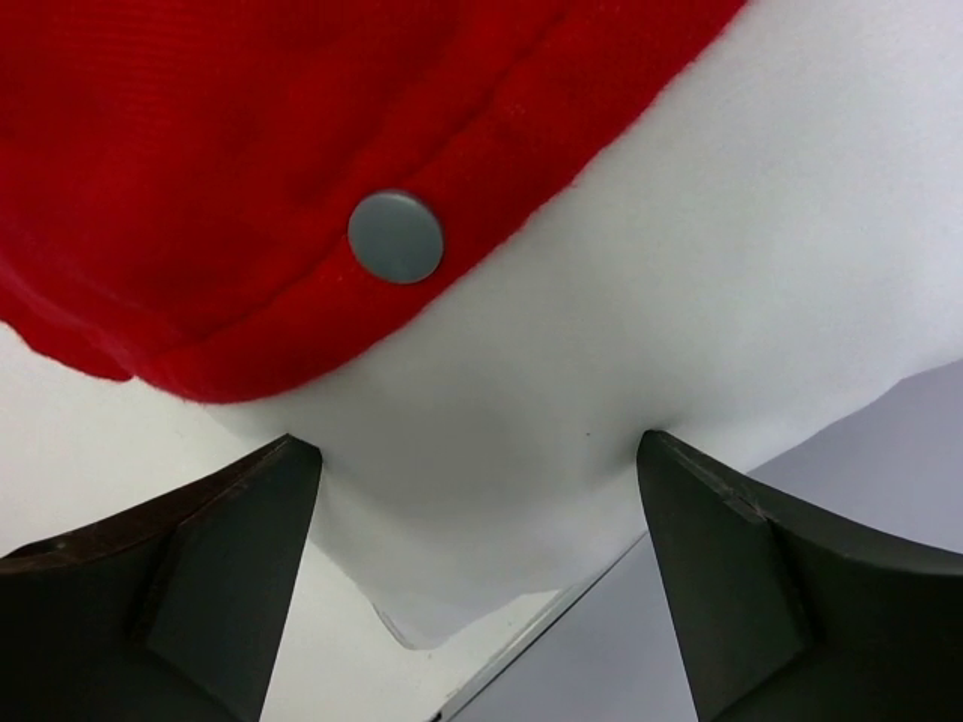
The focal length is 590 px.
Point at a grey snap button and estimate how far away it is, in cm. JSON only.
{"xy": [393, 248], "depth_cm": 10.6}
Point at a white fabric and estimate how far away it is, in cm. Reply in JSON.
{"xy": [747, 269], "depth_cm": 12.1}
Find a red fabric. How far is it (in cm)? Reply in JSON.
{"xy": [215, 251], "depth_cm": 10.9}
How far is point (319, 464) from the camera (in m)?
0.151
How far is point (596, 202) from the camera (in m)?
0.109
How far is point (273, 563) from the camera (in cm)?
11.8
